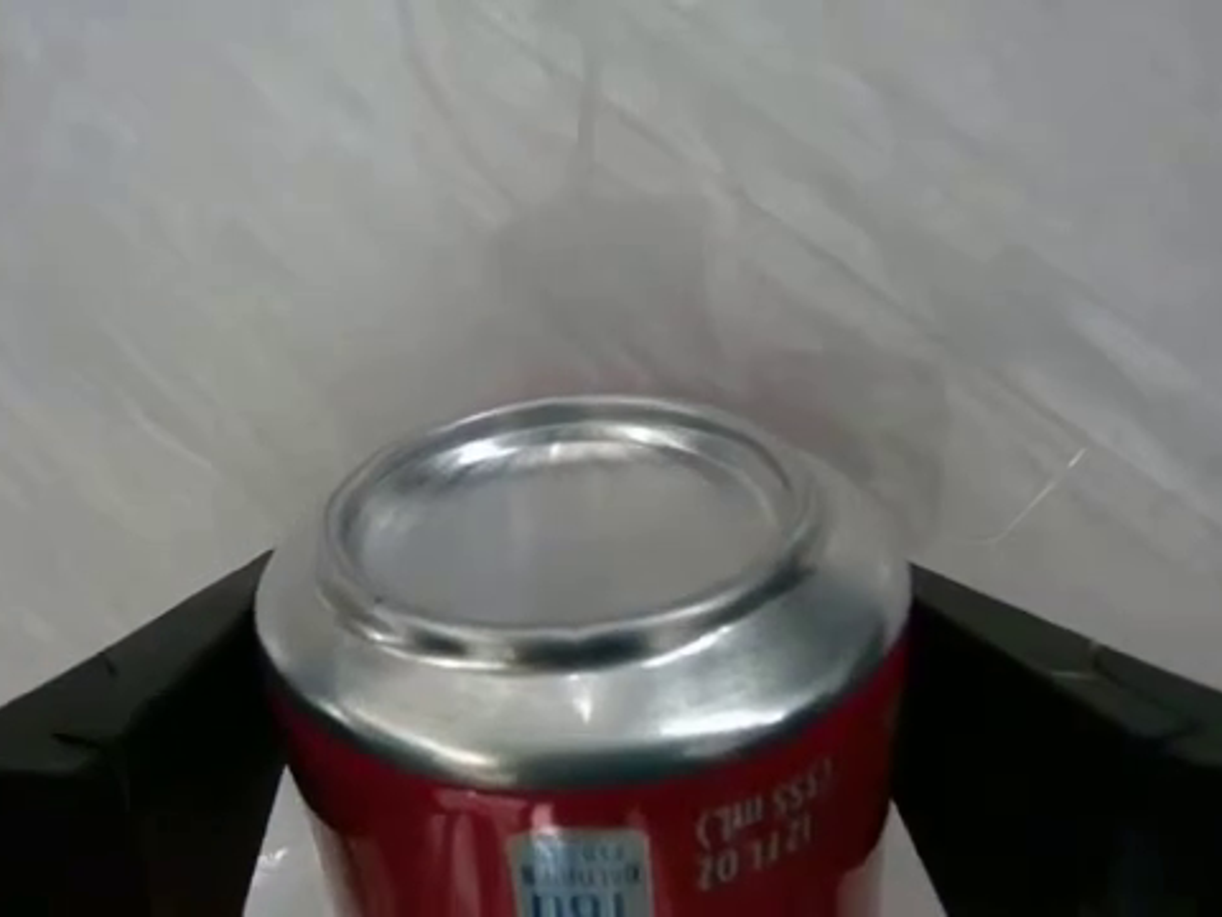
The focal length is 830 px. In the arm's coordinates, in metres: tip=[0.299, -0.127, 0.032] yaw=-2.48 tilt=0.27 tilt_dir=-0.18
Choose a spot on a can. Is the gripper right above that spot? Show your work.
Can: pixel (584, 599)
Going straight down, the gripper lands at: (572, 600)
Offset right in the picture ≈ 0.003 m
Offset up in the picture ≈ 0.009 m
Picture right, in the arm's axes = (cos(yaw), sin(yaw)) = (cos(-2.48), sin(-2.48)) = (-0.789, -0.614)
Picture up, in the arm's axes = (-sin(yaw), cos(yaw)) = (0.614, -0.789)
Move = offset right × picture right + offset up × picture up = 0.003 × (-0.789, -0.614) + 0.009 × (0.614, -0.789) = (0.003, -0.009) m
Target = tip + move = (0.299, -0.127) + (0.003, -0.009) = (0.302, -0.136) m
Distance to move = √(0.003² + (-0.009)²) = 0.009 m
Lined up (within 0.02 m)? 0.009 < 0.02, so yes
